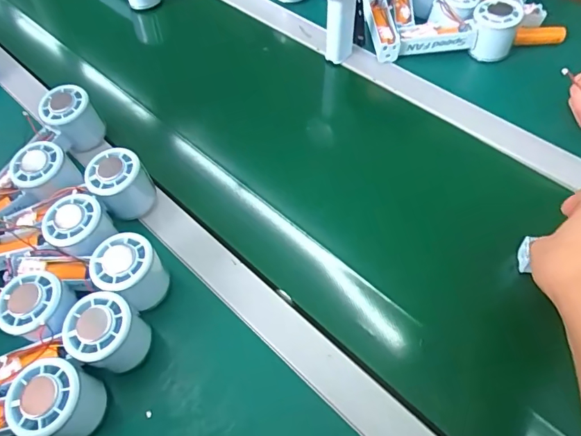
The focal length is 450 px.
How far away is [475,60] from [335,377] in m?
0.480

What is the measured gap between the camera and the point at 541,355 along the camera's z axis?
0.649m

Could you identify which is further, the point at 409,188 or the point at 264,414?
the point at 409,188

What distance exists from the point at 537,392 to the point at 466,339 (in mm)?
152

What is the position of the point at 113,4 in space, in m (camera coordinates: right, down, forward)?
(-0.310, -0.374, 0.773)

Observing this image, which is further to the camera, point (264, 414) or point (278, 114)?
point (278, 114)

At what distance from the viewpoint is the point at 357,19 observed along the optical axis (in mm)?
608

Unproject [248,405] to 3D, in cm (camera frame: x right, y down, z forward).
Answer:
(-3.7, 16.1, 38.5)

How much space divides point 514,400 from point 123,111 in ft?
4.523

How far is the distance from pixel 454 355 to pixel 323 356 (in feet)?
1.639

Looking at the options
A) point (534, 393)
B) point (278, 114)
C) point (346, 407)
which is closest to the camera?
point (346, 407)

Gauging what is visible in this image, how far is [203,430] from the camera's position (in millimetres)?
373

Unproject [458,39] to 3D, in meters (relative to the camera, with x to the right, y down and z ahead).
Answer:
(0.221, -0.235, 0.611)

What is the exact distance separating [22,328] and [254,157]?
1.197 metres

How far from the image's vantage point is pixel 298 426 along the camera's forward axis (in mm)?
373

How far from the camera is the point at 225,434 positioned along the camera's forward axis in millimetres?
372

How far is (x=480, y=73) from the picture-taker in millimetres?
652

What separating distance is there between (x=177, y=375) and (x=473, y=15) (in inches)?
22.33

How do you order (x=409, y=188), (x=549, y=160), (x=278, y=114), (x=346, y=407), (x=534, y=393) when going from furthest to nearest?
(x=278, y=114) → (x=409, y=188) → (x=534, y=393) → (x=549, y=160) → (x=346, y=407)

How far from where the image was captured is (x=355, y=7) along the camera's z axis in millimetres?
577

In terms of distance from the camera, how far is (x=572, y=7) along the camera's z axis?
664mm

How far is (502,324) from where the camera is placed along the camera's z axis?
2.380 feet
